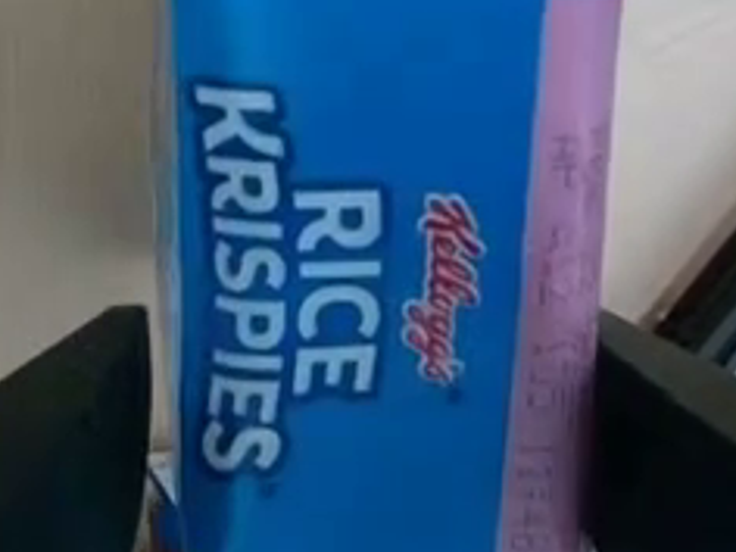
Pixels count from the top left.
From where the picture was taken, the small blue cardboard cereal box at pixel x=385, y=210 is about 3.3 inches away.
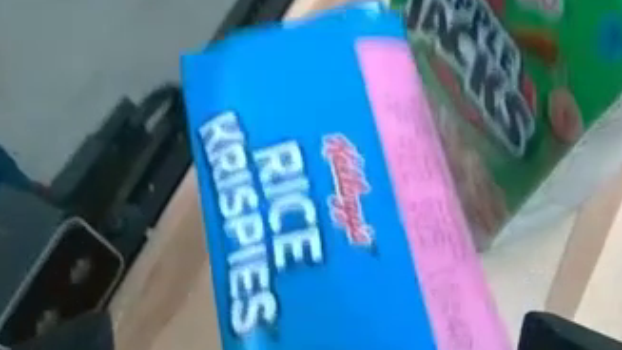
From where the picture was taken, the green cereal box at pixel x=581, y=42 is about 4.8 inches away.
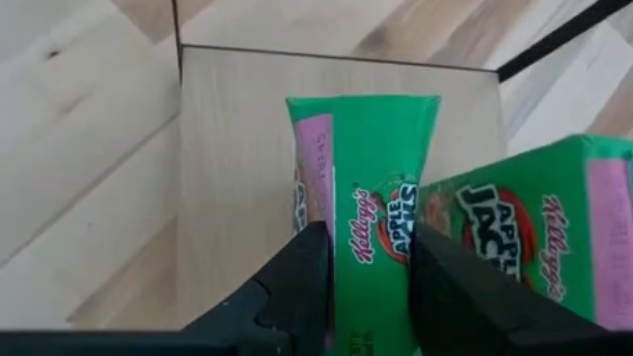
From where the picture was taken, the shelf board at pixel x=234, y=164 is about 9.1 inches away.
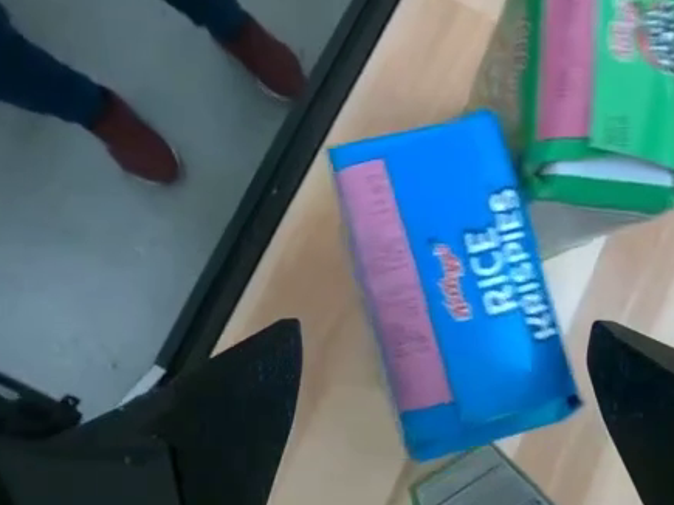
From where the picture was taken, the surface at x=165, y=409 is about 2.7 inches away.
